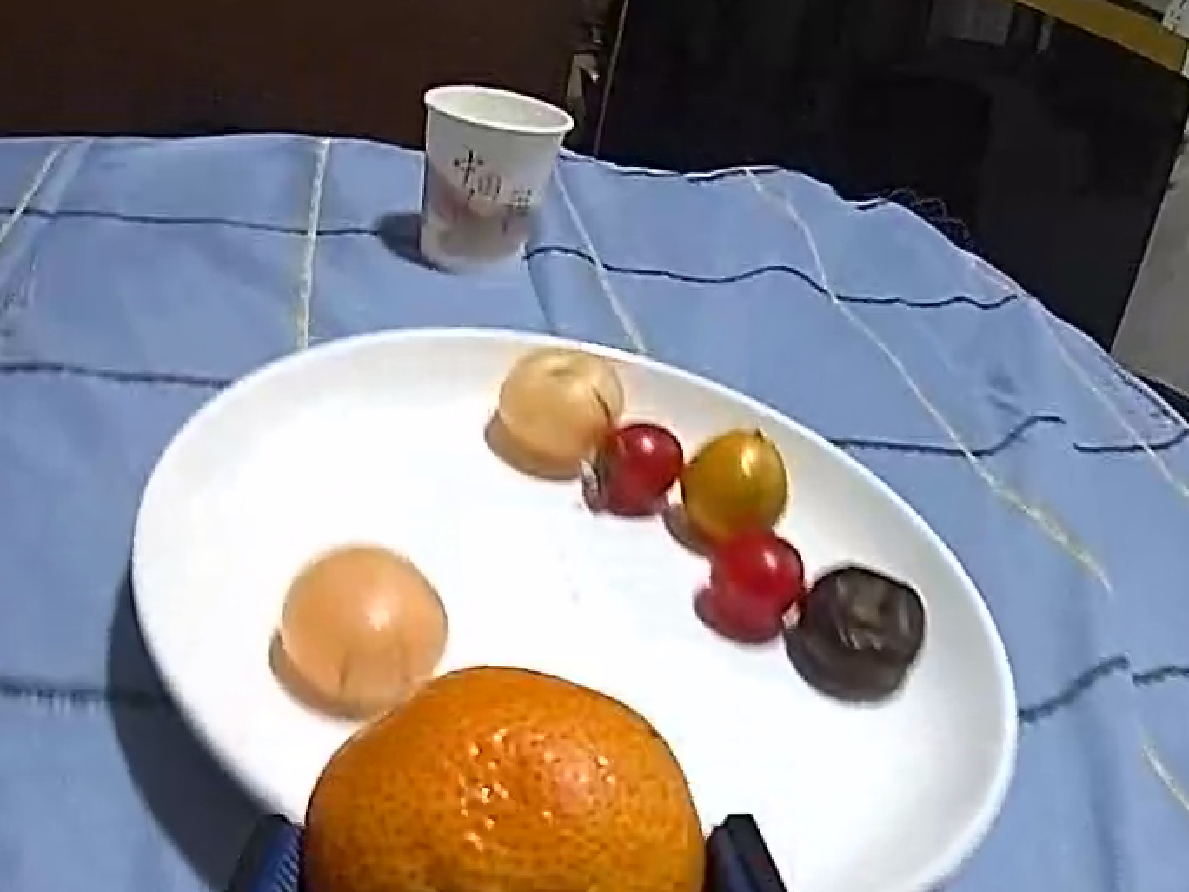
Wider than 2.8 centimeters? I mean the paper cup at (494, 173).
yes
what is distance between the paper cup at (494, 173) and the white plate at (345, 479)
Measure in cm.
21.5
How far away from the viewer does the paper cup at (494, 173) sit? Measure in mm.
478
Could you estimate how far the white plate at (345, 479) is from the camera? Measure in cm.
34.1
